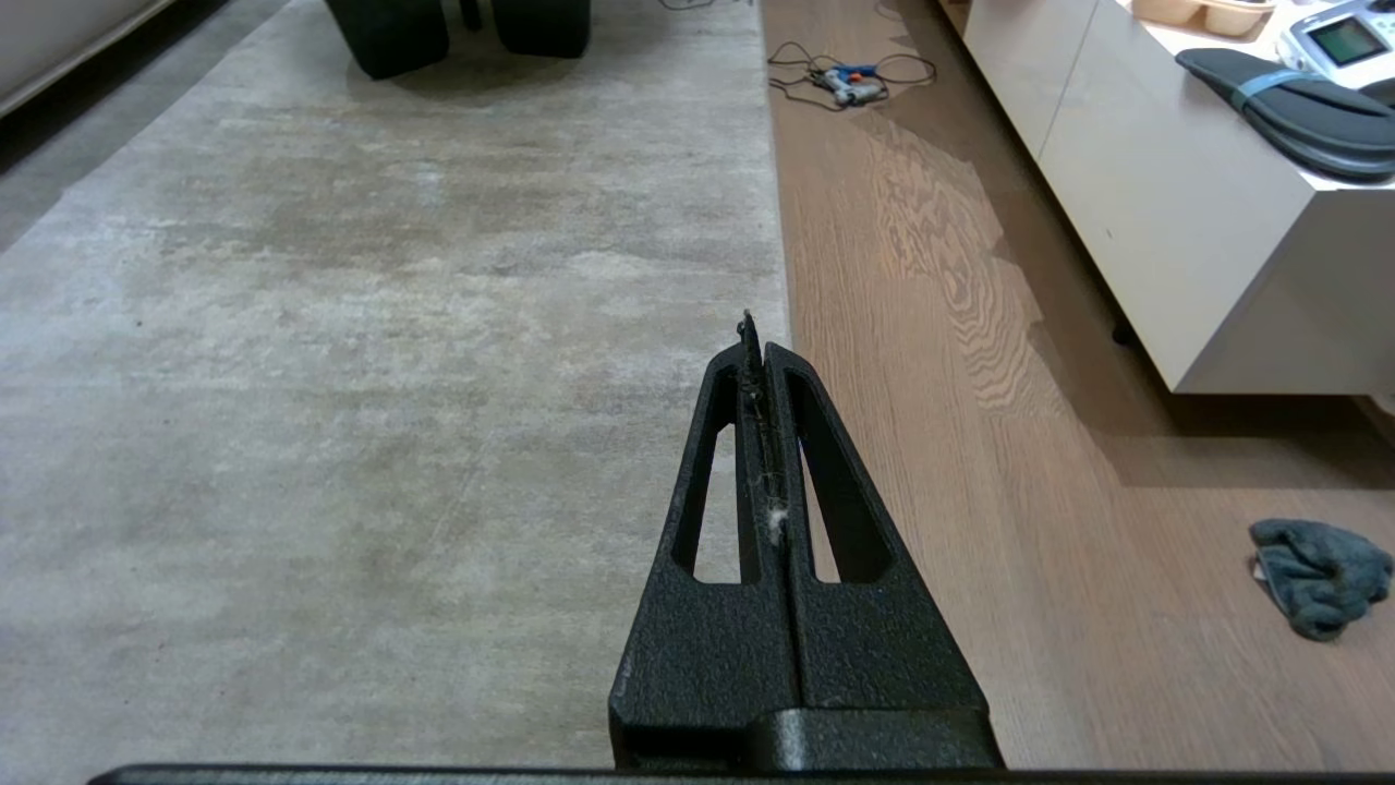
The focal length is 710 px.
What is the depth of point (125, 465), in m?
0.95
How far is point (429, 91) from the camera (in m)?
1.70
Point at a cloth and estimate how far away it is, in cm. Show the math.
Pixel: (1318, 572)
Edges: (1271, 599), (1355, 533)
Size in pixels = sqrt((1355 - 1271)^2 + (599 - 533)^2) = 107 px
Actual size ≈ 11.4 cm
Depth = focal length * actual size / size in pixels = 710 * 11.4 / 107 = 75.6 cm
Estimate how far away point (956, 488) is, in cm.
92.0
